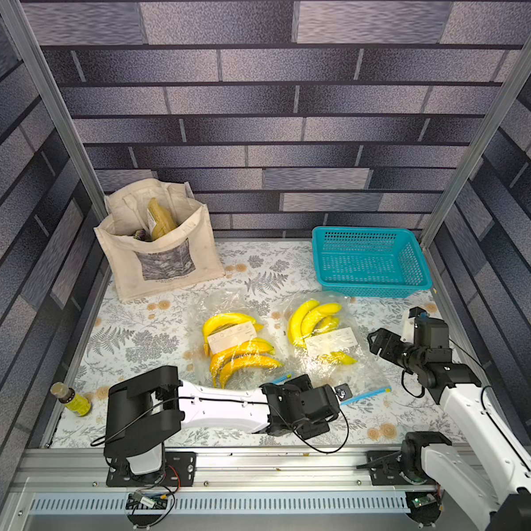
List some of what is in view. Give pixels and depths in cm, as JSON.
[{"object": "teal plastic basket", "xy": [351, 261], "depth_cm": 117.3}, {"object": "beige canvas tote bag", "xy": [188, 254], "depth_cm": 98.4}, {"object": "yellow item in tote", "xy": [166, 223], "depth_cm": 95.2}]
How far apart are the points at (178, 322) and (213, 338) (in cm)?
17.1
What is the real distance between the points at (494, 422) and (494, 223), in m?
0.632
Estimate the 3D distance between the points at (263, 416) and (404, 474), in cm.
43.8
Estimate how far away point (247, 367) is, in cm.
88.9
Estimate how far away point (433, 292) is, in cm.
110.6
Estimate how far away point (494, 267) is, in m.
0.911
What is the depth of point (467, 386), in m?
0.559
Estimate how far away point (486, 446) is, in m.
0.479
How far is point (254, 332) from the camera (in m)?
0.915
